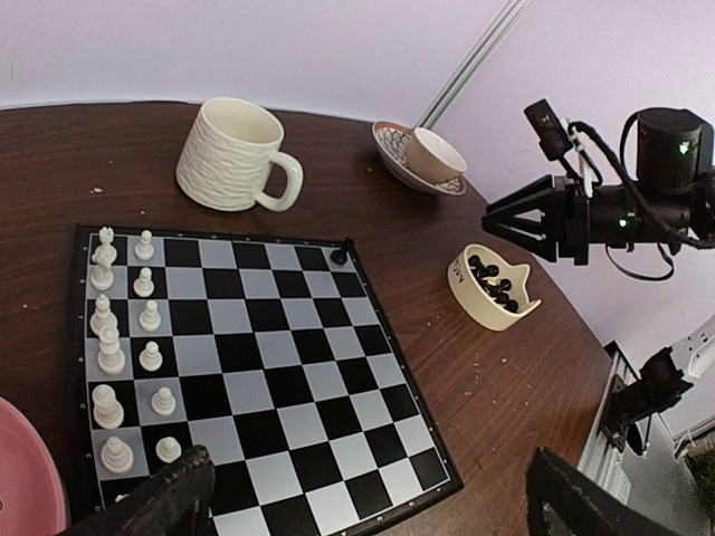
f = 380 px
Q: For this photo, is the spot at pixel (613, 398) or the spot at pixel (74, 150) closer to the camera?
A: spot at pixel (74, 150)
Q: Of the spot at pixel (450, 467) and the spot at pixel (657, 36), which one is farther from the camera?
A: spot at pixel (657, 36)
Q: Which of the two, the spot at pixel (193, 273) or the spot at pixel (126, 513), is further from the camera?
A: spot at pixel (193, 273)
